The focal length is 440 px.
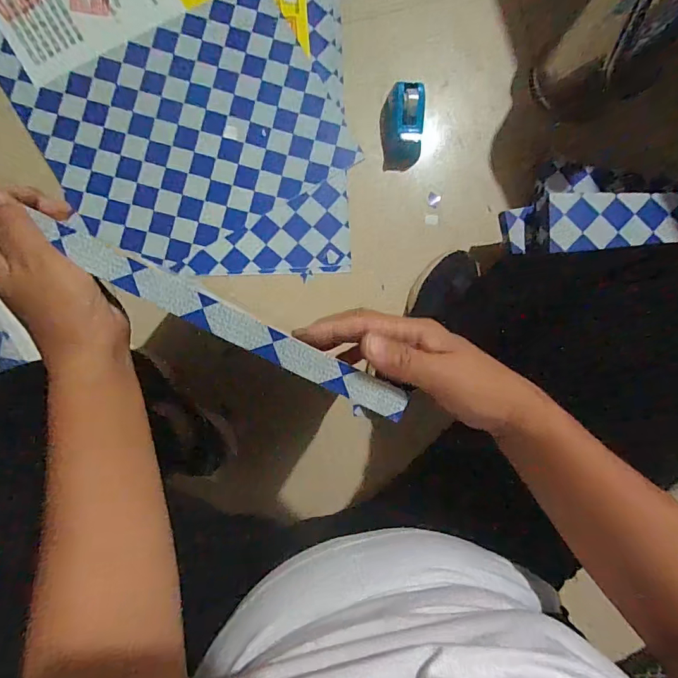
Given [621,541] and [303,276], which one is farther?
[303,276]

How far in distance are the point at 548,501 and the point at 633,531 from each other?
0.054 meters

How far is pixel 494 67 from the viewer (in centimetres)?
76.7

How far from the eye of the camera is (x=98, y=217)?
2.323ft

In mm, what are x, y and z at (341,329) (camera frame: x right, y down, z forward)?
(2, -6, 306)

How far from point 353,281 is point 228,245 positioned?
0.215m

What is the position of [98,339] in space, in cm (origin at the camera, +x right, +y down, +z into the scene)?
(-15.1, 0.0, 27.7)

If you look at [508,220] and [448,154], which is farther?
[448,154]

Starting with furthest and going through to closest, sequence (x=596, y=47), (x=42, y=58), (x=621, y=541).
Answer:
1. (x=42, y=58)
2. (x=596, y=47)
3. (x=621, y=541)

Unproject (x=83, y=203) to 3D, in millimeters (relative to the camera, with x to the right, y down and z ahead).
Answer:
(-409, -216, 707)

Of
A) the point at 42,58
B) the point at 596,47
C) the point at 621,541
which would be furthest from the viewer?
the point at 42,58

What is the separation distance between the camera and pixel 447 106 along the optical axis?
0.752 metres

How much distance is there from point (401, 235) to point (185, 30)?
0.490 metres

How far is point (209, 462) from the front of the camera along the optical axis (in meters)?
0.643

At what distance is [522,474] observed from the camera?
0.334m

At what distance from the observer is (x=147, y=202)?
71.8 centimetres

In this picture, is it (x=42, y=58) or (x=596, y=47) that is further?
(x=42, y=58)

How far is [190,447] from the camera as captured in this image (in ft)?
2.089

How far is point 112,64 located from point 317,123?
13.51 inches

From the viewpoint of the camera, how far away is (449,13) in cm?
75.9

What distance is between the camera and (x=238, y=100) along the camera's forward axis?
0.731m

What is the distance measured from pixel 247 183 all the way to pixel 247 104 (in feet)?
0.430

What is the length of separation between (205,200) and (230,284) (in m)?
0.143
